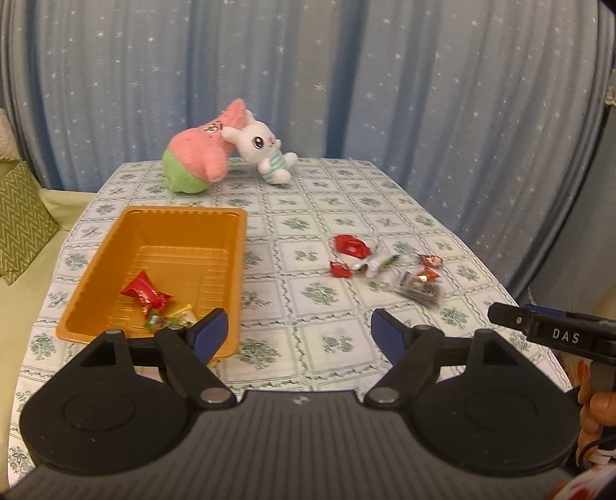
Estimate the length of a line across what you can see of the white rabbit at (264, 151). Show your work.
Actual span ~ 15.8 cm
Edges: (241, 129), (291, 177)
Span in pixels = sqrt((291 - 241)**2 + (177 - 129)**2) = 69 px
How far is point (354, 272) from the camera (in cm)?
45.6
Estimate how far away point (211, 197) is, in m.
0.595
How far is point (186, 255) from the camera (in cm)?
44.0
